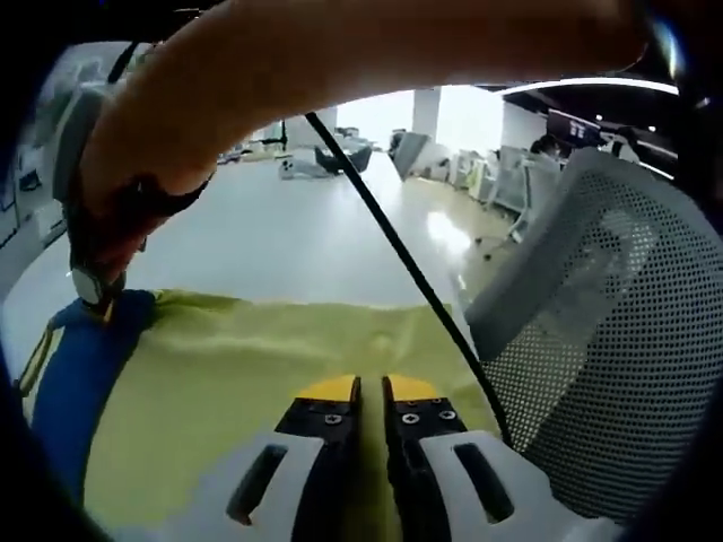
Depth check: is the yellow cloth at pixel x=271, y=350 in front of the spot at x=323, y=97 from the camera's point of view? nope
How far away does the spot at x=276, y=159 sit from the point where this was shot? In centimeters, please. I'd say 101.6 centimeters.
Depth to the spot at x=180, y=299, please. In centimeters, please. The depth is 15.1 centimeters.
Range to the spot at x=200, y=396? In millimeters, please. The spot at x=200, y=396 sits about 95 millimeters away.
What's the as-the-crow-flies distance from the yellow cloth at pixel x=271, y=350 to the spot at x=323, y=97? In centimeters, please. I get 13.4 centimeters.
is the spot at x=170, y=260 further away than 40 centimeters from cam nope
